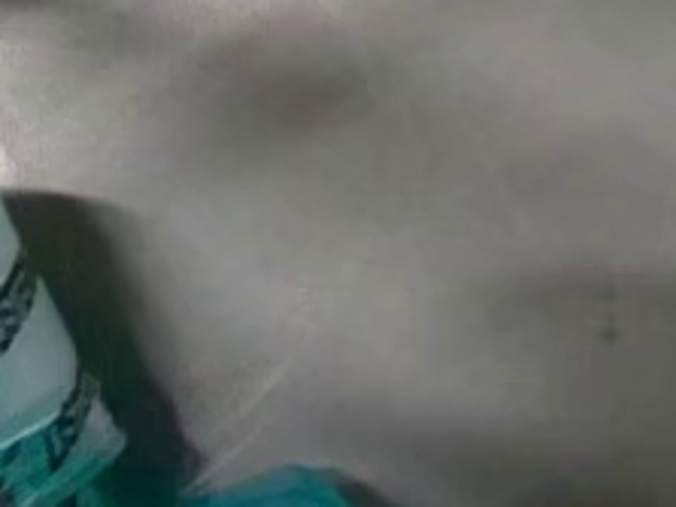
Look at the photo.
The spot at pixel column 213, row 25 is at a depth of 10.0 cm.
From the viewpoint of this photo, the spot at pixel column 286, row 475 is 10.1 cm away.
The z-distance from the camera to the spot at pixel column 137, row 496 is 10.2 cm.
The distance between the lens and the spot at pixel column 256, row 165 is 10.1 cm.
Along the camera's viewing axis, the spot at pixel column 492, row 490 is 10.3 cm out.
